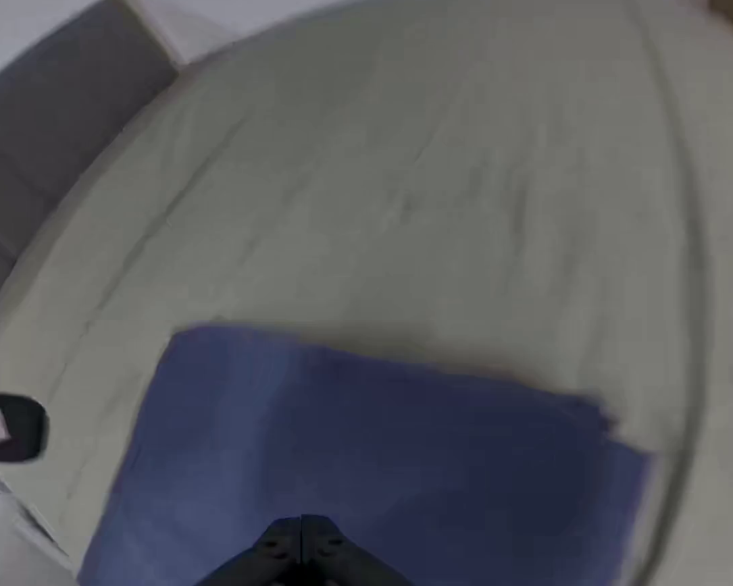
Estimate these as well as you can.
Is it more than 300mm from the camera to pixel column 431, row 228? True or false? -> False
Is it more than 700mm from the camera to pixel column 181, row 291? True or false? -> False
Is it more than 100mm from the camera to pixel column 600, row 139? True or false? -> True
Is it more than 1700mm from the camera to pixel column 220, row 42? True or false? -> False
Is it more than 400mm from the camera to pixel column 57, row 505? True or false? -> False
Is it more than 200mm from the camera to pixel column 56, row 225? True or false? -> True
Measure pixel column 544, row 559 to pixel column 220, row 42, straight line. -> The distance is about 1320mm.
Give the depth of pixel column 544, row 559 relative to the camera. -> It's about 109mm away.
